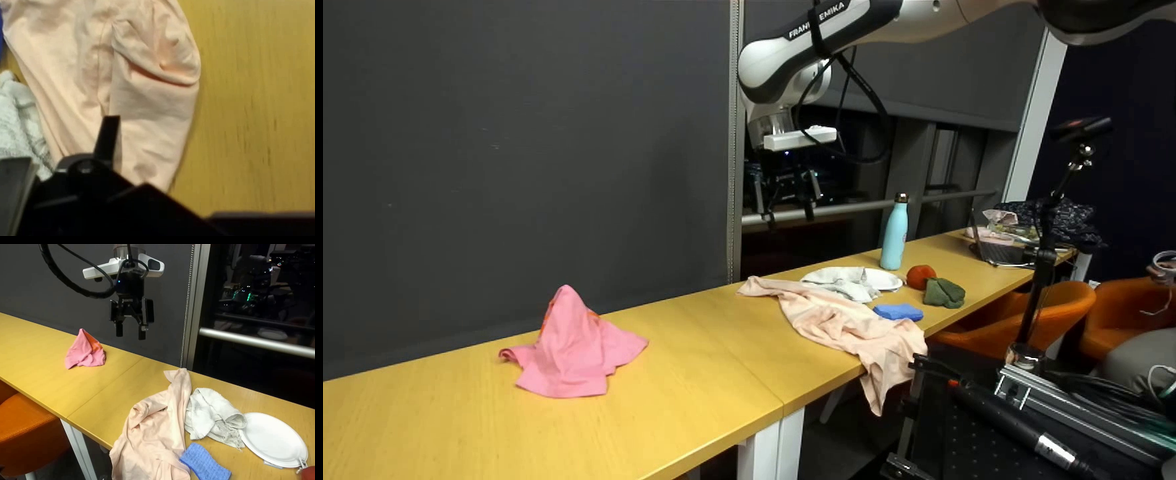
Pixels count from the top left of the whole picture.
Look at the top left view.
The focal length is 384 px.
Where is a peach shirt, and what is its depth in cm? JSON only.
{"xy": [85, 21], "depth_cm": 41.2}
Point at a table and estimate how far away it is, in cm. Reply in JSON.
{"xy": [269, 58], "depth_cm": 39.3}
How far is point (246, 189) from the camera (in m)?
0.41
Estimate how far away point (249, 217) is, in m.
0.10
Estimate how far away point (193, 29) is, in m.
0.41
